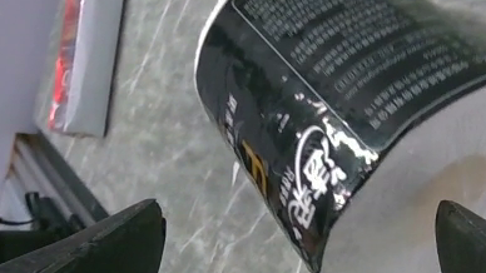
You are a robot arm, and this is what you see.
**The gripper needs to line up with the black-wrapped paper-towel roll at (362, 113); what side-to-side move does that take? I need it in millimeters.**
18mm right

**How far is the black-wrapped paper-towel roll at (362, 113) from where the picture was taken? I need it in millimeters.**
129mm

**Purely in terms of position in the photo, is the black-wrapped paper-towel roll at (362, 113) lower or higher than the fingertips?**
higher

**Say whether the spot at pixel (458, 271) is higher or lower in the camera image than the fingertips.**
lower

